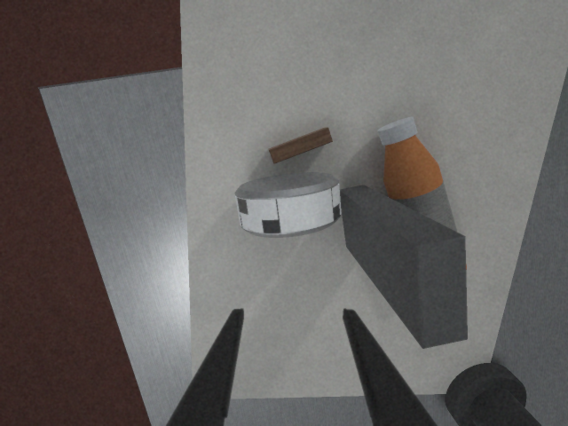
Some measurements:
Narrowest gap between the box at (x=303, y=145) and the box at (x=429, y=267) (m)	0.048 m
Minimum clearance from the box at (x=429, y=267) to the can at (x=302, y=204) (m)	0.010 m
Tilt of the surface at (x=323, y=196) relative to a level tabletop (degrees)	33°
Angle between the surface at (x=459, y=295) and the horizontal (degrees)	0°
